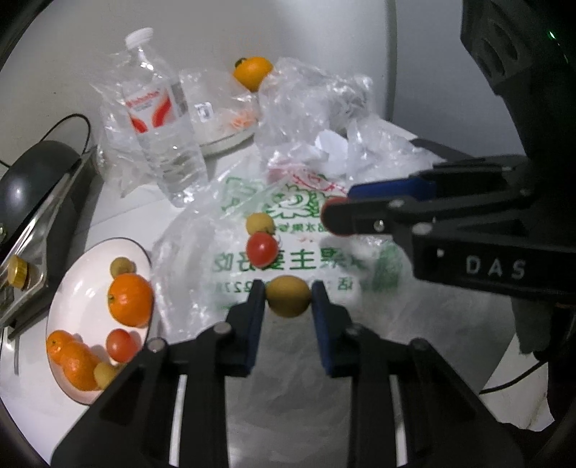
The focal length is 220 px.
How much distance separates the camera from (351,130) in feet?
0.760

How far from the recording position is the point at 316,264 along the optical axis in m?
0.186

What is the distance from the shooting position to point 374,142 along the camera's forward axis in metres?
0.235

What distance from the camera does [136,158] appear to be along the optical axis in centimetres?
26.5

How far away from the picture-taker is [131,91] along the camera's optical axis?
0.145 m

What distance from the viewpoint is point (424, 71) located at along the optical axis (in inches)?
13.59

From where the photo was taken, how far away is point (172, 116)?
181 millimetres

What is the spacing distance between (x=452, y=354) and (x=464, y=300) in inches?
2.00

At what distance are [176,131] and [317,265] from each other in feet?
0.645

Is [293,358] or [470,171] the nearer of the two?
[470,171]

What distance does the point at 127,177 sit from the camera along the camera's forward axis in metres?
0.296

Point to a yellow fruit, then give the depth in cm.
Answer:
[288, 295], 11.1 cm

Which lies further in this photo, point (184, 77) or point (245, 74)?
point (245, 74)

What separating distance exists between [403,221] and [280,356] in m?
0.118

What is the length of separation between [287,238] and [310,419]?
0.157 m

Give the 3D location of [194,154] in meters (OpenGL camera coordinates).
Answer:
(-0.107, 0.092, -0.233)

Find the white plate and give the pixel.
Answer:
[64, 295]

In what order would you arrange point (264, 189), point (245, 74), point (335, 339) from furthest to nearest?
point (245, 74) → point (264, 189) → point (335, 339)

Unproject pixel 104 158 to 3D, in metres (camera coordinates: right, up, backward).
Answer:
(-0.287, 0.117, -0.246)
